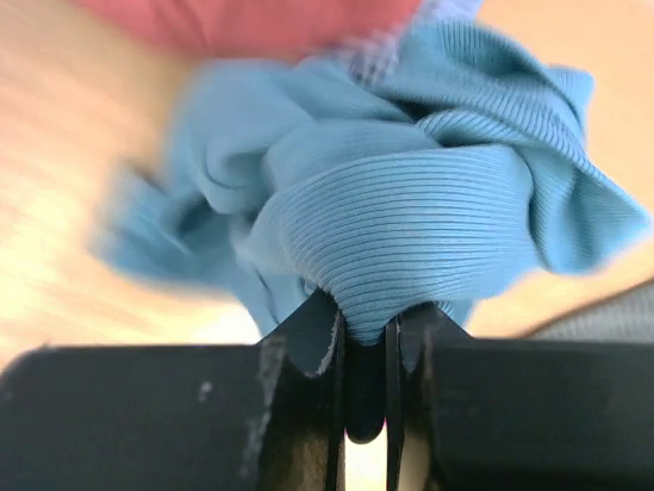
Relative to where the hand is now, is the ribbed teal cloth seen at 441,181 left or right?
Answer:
right
